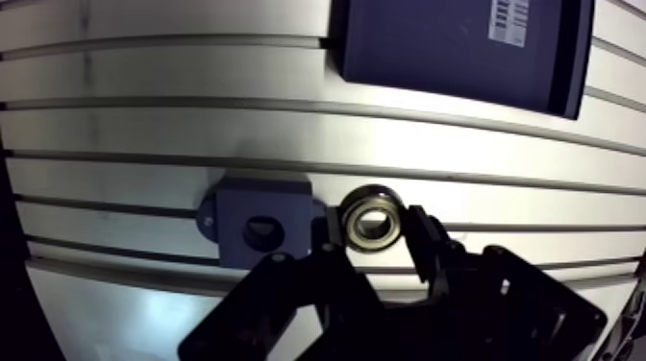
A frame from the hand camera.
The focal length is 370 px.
camera range to the table located at (145, 126): 11.1 inches
3D distance between the white label located at (508, 20) and the table located at (145, 126): 12.2 inches
larger camera distance the housing located at (262, 226) or pixel (401, 30): The housing located at (262, 226)
